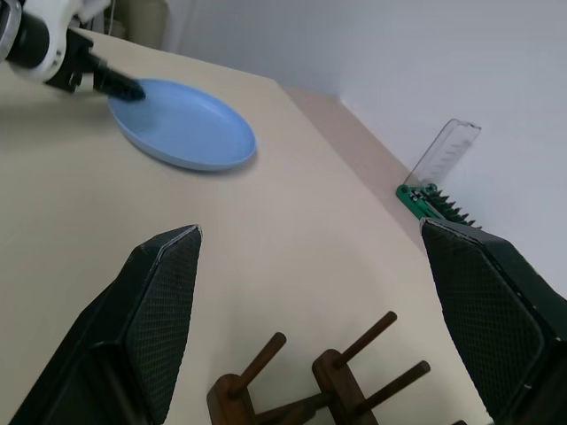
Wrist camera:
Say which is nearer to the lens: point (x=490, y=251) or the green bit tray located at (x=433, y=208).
Point (x=490, y=251) is the nearer one.
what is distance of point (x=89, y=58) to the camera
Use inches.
I'd estimate 14.2 inches.
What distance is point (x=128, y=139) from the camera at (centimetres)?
About 40.3 centimetres.
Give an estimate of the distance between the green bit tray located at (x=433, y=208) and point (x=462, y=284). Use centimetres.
Close to 58.0 centimetres.
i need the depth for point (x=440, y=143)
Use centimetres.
I'd say 62.8 centimetres.
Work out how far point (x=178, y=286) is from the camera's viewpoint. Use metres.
0.082 metres.
